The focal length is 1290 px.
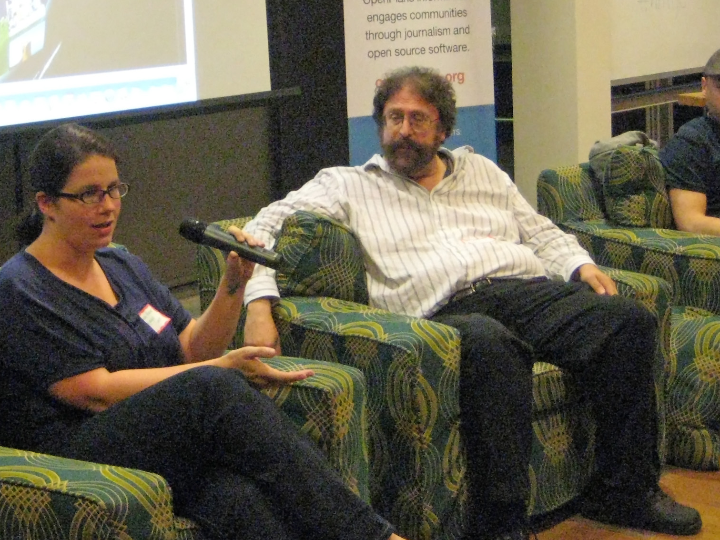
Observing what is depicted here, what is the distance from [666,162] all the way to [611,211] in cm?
22

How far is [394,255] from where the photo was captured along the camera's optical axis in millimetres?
3022

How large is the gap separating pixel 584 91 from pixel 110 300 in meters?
4.03

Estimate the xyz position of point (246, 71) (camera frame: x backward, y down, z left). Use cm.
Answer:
(-487, -75, 43)

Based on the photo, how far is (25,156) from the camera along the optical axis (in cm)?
430

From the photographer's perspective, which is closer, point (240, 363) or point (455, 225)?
point (240, 363)

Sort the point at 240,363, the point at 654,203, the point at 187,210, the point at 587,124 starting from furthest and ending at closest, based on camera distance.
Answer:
the point at 587,124, the point at 187,210, the point at 654,203, the point at 240,363

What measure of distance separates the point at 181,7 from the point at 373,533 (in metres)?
2.91

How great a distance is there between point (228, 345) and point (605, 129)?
391 centimetres

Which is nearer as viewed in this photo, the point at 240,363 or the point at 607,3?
the point at 240,363

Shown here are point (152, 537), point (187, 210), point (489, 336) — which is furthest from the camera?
point (187, 210)

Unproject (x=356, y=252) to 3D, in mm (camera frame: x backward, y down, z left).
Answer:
(-3027, -40, 9)

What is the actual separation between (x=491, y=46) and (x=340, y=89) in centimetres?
75

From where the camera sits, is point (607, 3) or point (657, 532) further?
point (607, 3)

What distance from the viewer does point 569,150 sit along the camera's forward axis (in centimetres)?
604

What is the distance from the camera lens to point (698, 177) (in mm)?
3773

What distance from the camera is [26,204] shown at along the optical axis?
4.30 metres

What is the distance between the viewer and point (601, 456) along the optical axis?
302cm

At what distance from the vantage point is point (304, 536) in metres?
2.10

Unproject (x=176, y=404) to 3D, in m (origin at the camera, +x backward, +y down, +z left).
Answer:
(-2.08, 0.22, 0.30)

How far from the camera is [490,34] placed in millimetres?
5619

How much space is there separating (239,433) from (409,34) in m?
3.48

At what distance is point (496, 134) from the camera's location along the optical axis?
651 centimetres
